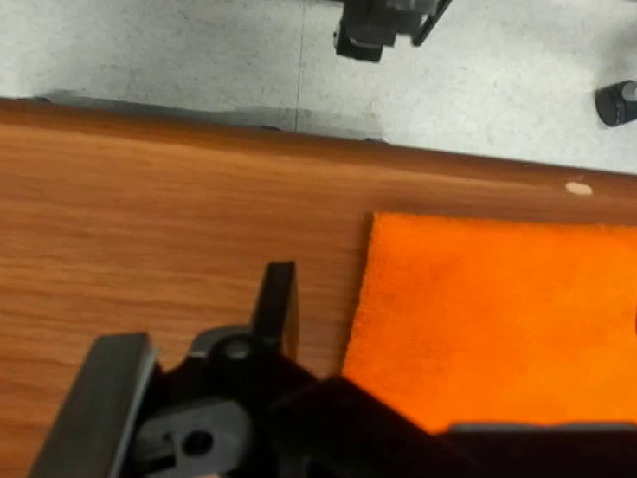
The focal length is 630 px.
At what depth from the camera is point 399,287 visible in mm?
242

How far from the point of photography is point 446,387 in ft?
0.830

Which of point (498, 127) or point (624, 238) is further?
point (498, 127)

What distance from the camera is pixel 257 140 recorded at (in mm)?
244

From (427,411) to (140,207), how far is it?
0.139m

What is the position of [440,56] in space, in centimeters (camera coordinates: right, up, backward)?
(20.5, 30.8, -105.1)

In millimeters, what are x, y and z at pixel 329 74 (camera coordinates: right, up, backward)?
(19, 275, -1058)

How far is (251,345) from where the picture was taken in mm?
120

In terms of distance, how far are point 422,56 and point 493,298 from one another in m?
0.878

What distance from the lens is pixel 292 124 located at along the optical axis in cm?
108.1

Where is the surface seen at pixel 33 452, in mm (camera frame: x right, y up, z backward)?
(-113, -85, -266)

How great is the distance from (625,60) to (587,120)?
0.393ft

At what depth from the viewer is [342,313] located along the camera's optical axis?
0.837 ft

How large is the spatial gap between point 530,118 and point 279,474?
107.9 centimetres

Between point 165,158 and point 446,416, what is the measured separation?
0.150 meters

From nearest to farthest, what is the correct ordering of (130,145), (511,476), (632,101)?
(511,476) < (130,145) < (632,101)

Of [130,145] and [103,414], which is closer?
[103,414]

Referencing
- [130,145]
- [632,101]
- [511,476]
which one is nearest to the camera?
[511,476]

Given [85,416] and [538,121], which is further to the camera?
[538,121]

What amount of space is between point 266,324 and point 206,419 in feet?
0.078

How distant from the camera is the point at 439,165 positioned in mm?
245

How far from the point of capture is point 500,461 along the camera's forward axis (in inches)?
3.43

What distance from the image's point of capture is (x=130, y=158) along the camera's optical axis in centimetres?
24.1
